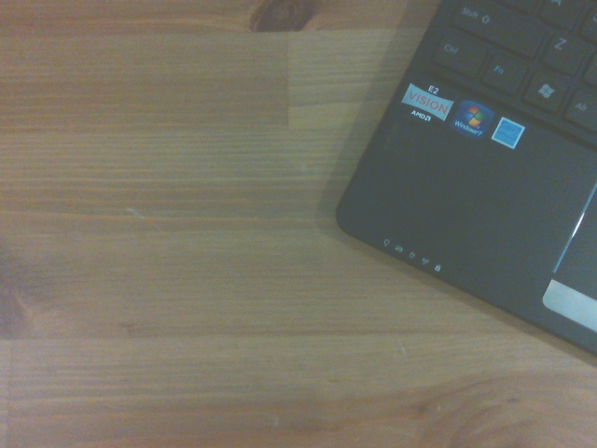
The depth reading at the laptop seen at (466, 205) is 25.3 centimeters.
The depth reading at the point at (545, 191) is 25.2 centimeters.
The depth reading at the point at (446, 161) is 25.6 centimeters.
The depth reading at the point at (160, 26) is 28.0 centimeters.
